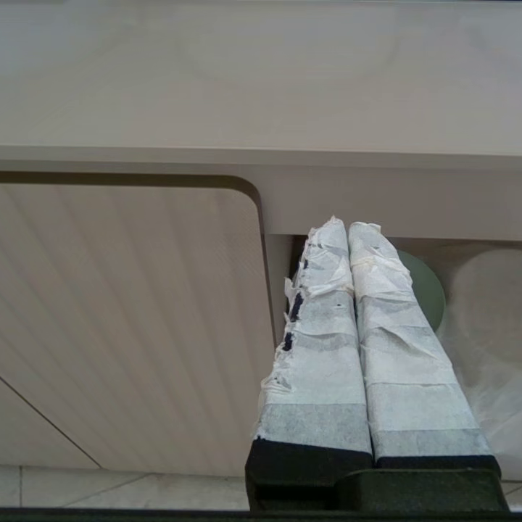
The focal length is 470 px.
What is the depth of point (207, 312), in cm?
48.2
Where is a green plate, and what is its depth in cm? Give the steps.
Position in the image: (427, 287)
Opposite edges: (413, 256), (441, 321)
Size in pixels = √((441 - 413)² + (321 - 256)²) = 71 px
Real size ≈ 11.3 cm
Distance from the camera = focal length · real size / size in pixels = 470 · 11.3 / 71 = 74.8 cm
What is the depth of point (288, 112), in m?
0.36
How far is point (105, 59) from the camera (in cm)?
41.6
